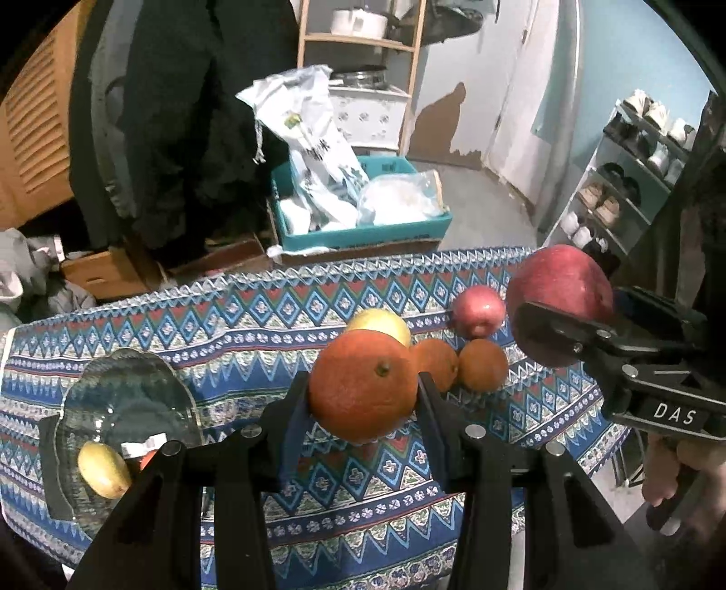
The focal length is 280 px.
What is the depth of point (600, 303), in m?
0.10
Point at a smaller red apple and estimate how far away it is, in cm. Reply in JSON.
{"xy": [478, 312], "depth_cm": 32.4}
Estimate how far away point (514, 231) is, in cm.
123.6
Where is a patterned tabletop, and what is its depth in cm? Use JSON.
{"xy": [254, 326], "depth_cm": 30.4}
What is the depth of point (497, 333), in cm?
38.1
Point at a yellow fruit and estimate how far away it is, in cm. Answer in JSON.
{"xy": [379, 322], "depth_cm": 28.5}
